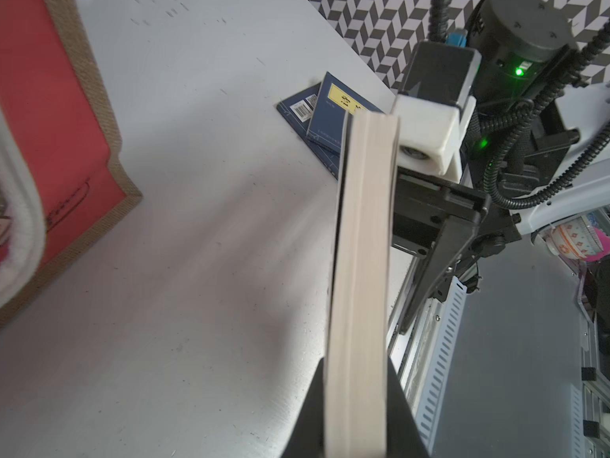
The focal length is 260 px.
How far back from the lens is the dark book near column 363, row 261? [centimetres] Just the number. 7.1
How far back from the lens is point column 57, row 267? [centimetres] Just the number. 27.9
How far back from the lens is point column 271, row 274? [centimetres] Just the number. 36.1
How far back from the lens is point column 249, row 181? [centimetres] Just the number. 40.7
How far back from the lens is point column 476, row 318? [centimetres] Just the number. 47.2
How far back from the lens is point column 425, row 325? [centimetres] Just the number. 42.3
